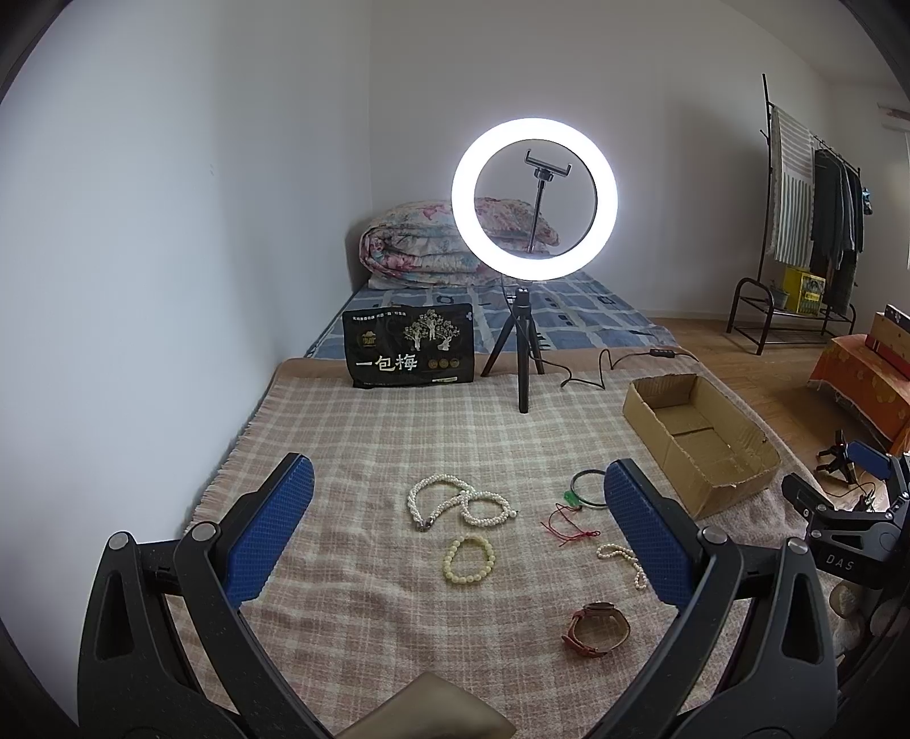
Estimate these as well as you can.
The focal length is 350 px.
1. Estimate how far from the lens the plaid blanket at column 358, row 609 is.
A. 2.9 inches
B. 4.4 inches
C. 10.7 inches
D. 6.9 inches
C
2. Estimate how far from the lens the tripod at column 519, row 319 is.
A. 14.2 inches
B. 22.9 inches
B
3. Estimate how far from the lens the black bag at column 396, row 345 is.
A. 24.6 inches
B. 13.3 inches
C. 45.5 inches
A
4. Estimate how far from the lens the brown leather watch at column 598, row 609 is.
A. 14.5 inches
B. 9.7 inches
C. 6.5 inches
B
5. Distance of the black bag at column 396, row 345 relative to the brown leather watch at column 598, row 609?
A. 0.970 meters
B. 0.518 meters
B
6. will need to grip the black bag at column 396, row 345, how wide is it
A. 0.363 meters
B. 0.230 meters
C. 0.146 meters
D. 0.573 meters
C
